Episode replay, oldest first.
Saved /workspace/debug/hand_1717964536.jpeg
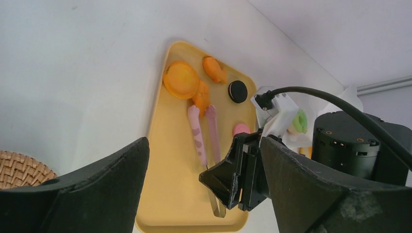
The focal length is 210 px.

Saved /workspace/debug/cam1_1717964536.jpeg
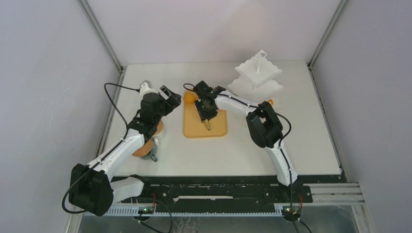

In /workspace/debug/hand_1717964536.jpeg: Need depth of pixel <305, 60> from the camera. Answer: The camera is separated from pixel <305, 60> by 64.8 centimetres.
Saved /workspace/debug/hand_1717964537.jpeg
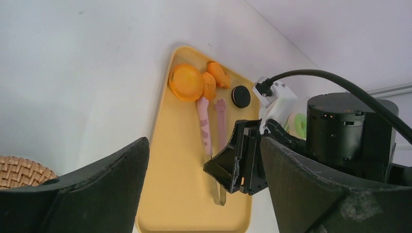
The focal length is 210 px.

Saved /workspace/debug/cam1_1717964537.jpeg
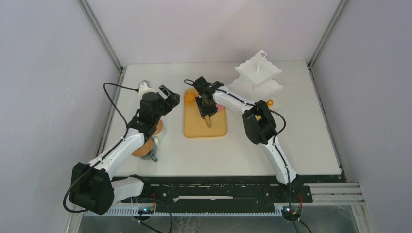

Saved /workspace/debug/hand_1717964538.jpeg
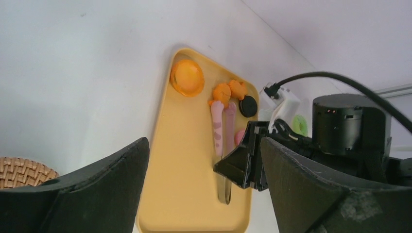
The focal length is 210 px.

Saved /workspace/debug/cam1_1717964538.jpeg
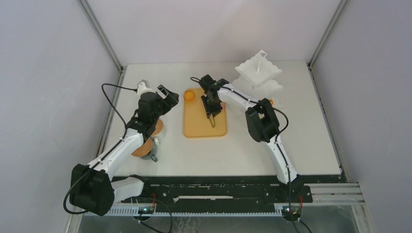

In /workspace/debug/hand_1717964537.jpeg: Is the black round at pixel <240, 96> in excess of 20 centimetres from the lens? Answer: Yes
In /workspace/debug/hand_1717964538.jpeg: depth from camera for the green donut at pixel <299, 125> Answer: The camera is separated from the green donut at pixel <299, 125> by 52.2 centimetres.
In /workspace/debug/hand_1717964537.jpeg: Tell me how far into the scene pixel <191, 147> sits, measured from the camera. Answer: The distance from the camera to pixel <191, 147> is 35.3 centimetres.
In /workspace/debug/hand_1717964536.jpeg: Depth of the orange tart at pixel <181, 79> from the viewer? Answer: The orange tart at pixel <181, 79> appears at a camera distance of 34.0 centimetres.
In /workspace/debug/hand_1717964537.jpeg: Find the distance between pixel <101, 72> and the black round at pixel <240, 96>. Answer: Measured in 3D, the distance from pixel <101, 72> to the black round at pixel <240, 96> is 25.6 centimetres.
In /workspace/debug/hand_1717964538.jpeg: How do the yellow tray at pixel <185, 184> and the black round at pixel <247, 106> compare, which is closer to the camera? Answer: Between the yellow tray at pixel <185, 184> and the black round at pixel <247, 106>, the one that comes first in depth is the yellow tray.
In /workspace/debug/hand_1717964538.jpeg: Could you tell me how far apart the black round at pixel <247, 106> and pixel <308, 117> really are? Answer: The black round at pixel <247, 106> and pixel <308, 117> sit about 27.2 centimetres from each other.
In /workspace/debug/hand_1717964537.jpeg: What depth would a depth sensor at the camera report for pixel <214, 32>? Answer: Pixel <214, 32> sits 42.9 centimetres from the camera.
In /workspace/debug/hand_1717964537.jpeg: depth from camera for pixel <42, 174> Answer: The distance between the lens and pixel <42, 174> is 15.9 centimetres.
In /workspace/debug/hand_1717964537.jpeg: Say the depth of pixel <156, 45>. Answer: Pixel <156, 45> lies at roughly 34.4 centimetres from the camera.
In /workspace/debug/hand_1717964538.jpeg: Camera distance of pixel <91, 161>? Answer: From where the picture was taken, pixel <91, 161> is about 26.4 centimetres away.
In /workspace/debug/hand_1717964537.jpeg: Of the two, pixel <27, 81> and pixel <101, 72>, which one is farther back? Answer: Of the two, pixel <27, 81> and pixel <101, 72>, the farther is pixel <101, 72>.
